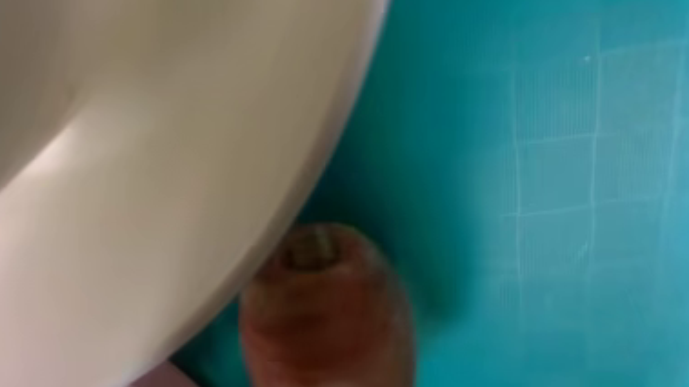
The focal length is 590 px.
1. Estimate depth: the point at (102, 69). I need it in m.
about 0.082 m
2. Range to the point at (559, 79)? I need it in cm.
about 8.2 cm
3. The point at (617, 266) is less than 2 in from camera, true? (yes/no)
no
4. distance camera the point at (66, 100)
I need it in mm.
about 84 mm
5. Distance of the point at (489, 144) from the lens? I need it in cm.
about 8.8 cm
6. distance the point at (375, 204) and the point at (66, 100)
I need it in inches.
about 1.8 in
